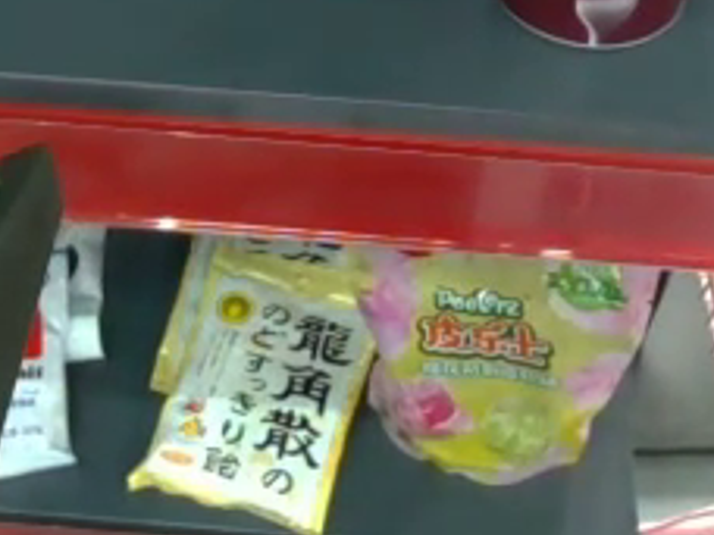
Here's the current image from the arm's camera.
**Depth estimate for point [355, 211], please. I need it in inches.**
Its depth is about 13.2 inches.

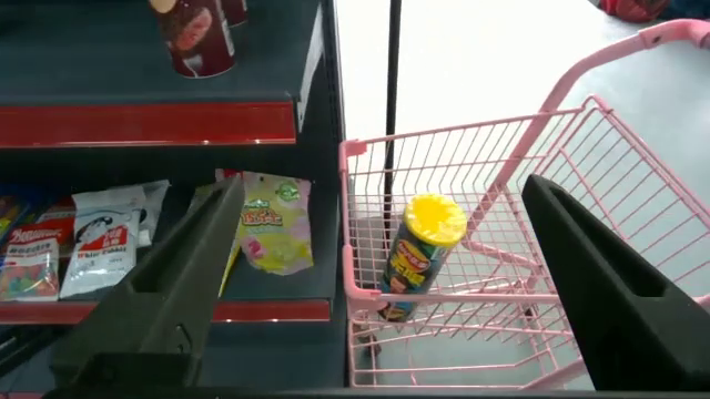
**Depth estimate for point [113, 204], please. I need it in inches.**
Its depth is about 30.2 inches.

